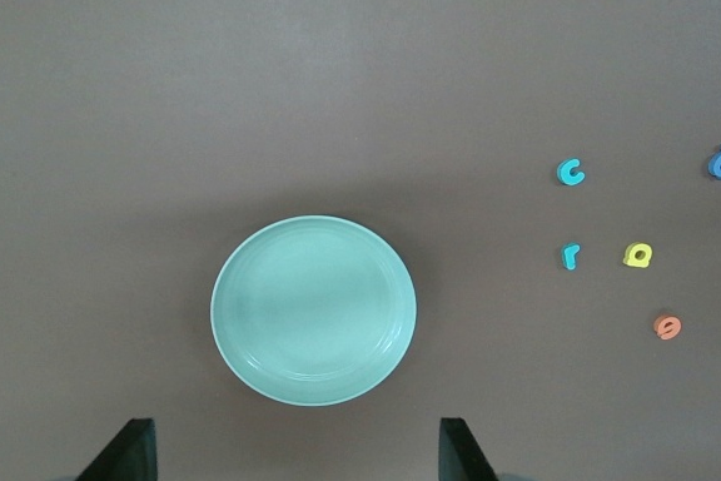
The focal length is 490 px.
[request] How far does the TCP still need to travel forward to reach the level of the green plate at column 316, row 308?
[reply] ~12.6 in
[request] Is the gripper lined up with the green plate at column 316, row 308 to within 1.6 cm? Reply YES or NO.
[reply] NO
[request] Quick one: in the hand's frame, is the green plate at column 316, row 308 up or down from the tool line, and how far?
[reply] 1.1 in down
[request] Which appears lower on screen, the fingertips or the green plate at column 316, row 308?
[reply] the fingertips
